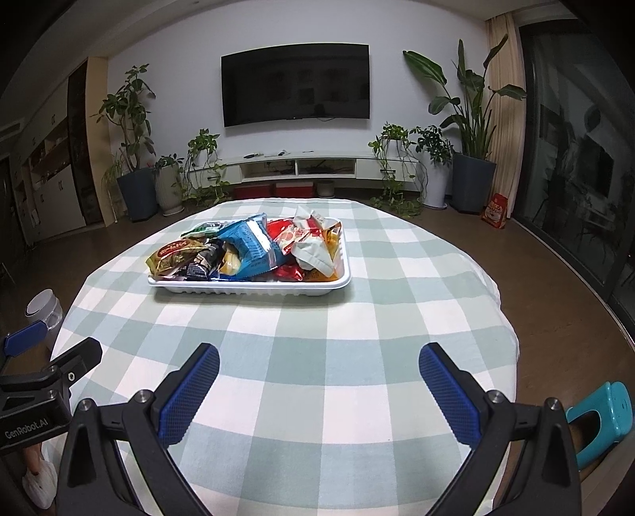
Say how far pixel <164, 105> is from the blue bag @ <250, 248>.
8.5 feet
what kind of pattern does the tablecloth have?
it has a checked pattern of pale green and white squares.
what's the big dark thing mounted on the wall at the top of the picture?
it's a flat-screen tv.
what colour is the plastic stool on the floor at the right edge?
teal blue
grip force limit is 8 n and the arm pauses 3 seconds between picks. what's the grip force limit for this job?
8 n
